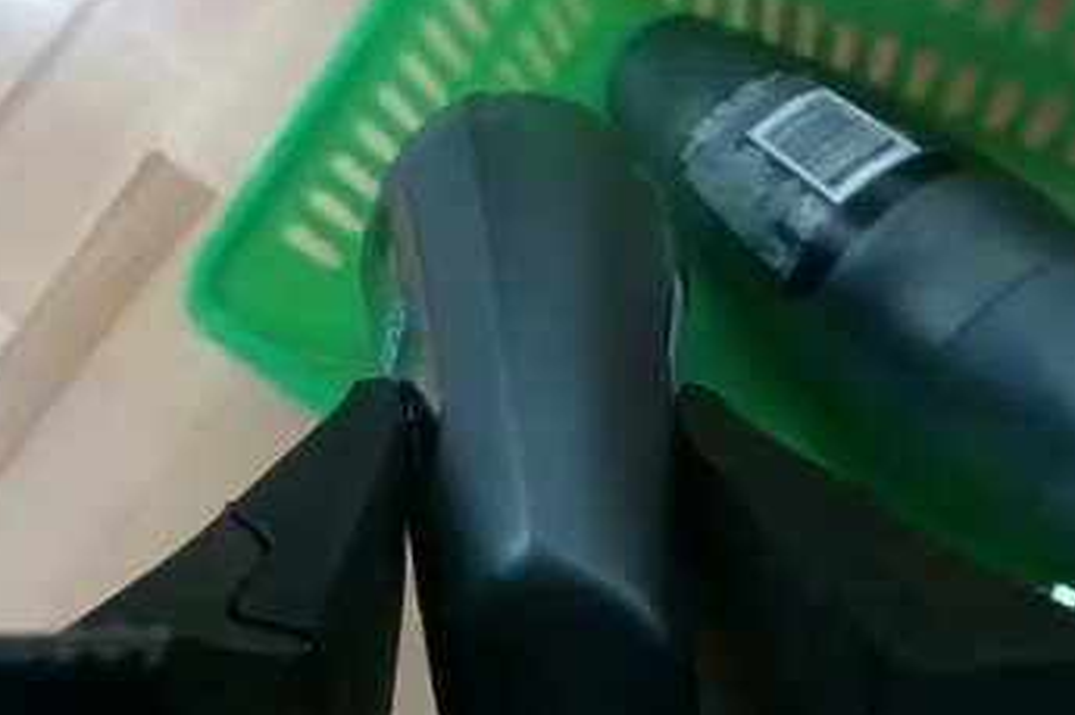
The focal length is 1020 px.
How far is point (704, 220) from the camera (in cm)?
17.0
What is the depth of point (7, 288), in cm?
24.3
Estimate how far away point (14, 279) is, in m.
0.243
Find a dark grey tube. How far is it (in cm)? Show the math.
Position in the image: (526, 357)
Endpoints: (433, 456), (673, 445)
Apparent size = √((673 - 433)² + (456 - 445)²) = 240 px
Physical size ≈ 2.2 cm
Distance from the camera = focal length × physical size / apparent size = 1020 × 2.2 / 240 = 9.3 cm
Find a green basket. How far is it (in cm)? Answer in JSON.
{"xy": [332, 195], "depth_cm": 17.0}
